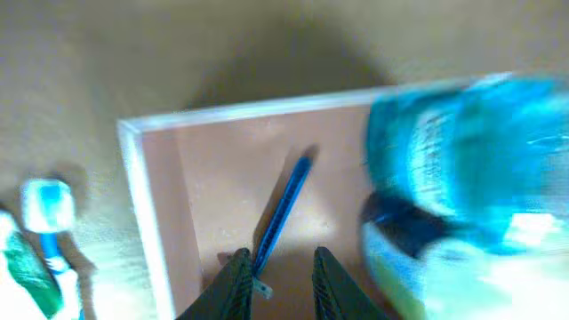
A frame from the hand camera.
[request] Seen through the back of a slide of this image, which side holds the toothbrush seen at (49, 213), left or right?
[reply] right
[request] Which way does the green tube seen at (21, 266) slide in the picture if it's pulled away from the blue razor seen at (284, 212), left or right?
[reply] left
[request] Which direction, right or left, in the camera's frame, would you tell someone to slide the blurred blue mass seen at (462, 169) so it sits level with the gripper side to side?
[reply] left
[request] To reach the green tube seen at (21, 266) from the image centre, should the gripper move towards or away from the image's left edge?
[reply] towards
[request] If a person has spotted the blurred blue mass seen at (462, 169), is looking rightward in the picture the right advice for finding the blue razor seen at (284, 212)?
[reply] no
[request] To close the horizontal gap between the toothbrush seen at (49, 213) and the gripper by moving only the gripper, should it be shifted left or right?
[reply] left
